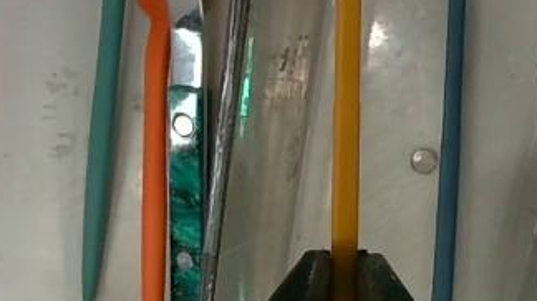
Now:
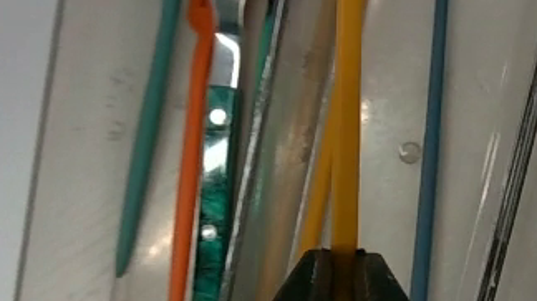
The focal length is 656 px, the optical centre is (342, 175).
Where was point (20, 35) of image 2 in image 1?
out of view
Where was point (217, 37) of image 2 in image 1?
[174, 25]
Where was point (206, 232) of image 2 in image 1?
[181, 260]
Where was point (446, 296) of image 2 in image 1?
out of view
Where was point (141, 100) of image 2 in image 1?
[92, 101]
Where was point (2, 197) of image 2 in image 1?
out of view
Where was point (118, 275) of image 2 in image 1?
out of view
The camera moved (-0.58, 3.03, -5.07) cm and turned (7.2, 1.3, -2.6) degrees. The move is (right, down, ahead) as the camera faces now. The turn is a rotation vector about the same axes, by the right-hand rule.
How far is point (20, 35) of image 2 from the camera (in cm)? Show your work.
In image 1: out of view, so can't triangulate
Estimated depth: about 29.1 cm
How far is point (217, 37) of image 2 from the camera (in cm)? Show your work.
In image 1: (174, 25)
Lens distortion: small
Corrected for the turn = (174, 25) rotated by (-7.2, -1.3, 2.6) degrees = (167, 101)
Shift in y = 101 - 37 = 64 px
Pixels from centre = 101 - 175 = -74 px
Depth = (focal length * move down - pixels from centre * move ahead) / shift = (656 * 3.03 - (-74) * (-5.07)) / 64 = (1987.68 - 375.18) / 64 = 1612.5 / 64 = 25.2 cm
